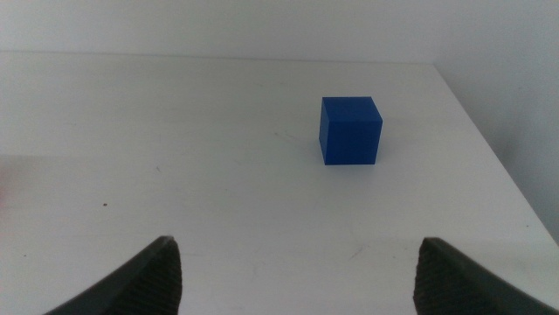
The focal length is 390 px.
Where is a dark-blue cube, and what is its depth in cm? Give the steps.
Location: (350, 129)
Endpoints: (350, 97), (350, 164)
Apparent span = 164 − 97 = 67 px
Actual span ≈ 6.8 cm
Distance from the camera = focal length × actual span / apparent span = 390 × 6.8 / 67 = 39.6 cm
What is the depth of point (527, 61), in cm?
58.7
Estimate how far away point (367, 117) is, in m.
0.376
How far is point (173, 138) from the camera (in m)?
0.434
